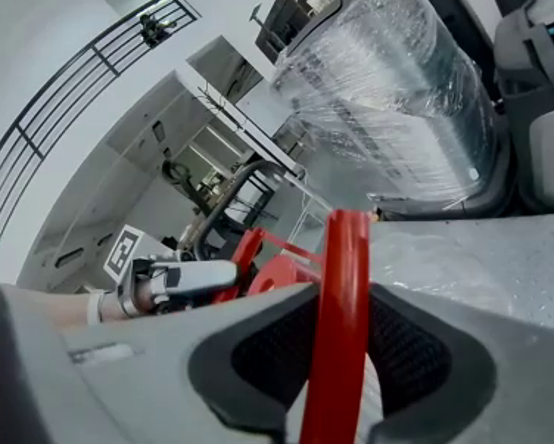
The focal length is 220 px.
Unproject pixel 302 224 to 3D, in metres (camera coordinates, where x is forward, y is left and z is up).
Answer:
(1.005, -0.112, -0.015)

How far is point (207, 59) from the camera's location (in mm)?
3519

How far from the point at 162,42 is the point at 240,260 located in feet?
12.984

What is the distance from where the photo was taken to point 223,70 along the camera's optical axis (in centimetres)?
513.5

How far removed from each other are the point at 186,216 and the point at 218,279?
6534 mm

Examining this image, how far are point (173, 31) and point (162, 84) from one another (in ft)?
3.127

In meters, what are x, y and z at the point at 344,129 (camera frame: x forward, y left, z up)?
(0.752, -0.237, 0.343)

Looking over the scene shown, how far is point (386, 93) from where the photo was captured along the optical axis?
20.89 inches

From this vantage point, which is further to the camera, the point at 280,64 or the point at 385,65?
the point at 280,64

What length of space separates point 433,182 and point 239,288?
78.3cm

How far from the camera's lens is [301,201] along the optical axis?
2546mm

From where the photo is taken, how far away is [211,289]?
22.3cm

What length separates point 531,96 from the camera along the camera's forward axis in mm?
230

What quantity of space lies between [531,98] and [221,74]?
21.883 ft

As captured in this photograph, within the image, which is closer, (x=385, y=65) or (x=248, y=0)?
(x=385, y=65)

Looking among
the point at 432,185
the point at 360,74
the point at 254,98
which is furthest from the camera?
the point at 254,98

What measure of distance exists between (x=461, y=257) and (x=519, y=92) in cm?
57.9

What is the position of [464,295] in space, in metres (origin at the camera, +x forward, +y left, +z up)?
(0.557, -0.577, -0.274)

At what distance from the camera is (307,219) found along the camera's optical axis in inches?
40.11

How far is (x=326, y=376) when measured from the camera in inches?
3.56

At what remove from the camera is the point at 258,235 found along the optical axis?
25.1cm

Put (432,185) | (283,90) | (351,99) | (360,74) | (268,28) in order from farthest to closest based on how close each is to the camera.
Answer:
(268,28) → (283,90) → (432,185) → (351,99) → (360,74)
